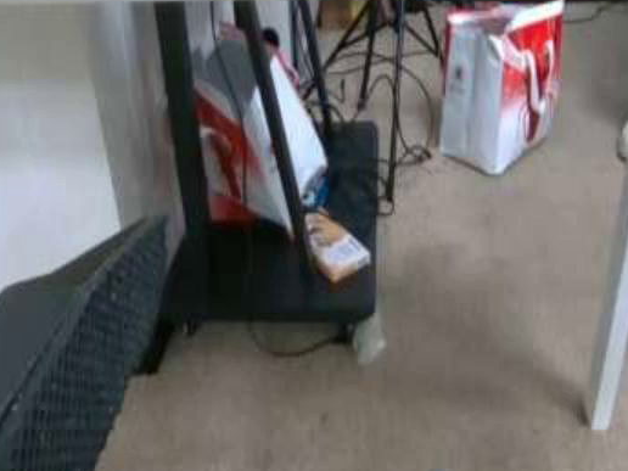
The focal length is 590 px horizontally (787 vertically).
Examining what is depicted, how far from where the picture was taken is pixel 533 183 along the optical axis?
60.11 inches

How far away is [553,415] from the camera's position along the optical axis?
3.354ft

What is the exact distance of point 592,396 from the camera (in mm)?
988

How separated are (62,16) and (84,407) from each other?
931 mm

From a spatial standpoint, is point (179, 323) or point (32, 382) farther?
point (179, 323)

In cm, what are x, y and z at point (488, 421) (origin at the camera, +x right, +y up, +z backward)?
(31.0, -24.7, -102.8)

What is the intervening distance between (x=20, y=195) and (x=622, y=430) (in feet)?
3.584

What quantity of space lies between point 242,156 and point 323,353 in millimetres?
343

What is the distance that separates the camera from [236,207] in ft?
4.270

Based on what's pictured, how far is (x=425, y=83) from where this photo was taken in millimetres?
1979

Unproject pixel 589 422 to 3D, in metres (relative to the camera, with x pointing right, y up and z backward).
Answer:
(0.483, -0.247, -1.003)

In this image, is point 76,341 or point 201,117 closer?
point 76,341

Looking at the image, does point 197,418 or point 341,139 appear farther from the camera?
point 341,139

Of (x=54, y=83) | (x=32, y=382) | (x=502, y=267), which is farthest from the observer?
(x=502, y=267)

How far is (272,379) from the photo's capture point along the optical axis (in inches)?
44.92

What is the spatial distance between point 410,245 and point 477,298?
0.204 meters

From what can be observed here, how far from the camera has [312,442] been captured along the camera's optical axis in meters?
1.038

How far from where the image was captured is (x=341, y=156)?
148.0cm

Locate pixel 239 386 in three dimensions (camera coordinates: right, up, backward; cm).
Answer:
(-13.8, -21.4, -114.0)

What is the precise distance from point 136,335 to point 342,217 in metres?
1.203

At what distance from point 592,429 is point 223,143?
80.9cm

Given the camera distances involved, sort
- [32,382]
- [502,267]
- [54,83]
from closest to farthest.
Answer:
[32,382], [54,83], [502,267]

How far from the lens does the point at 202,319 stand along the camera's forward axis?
45.55 inches
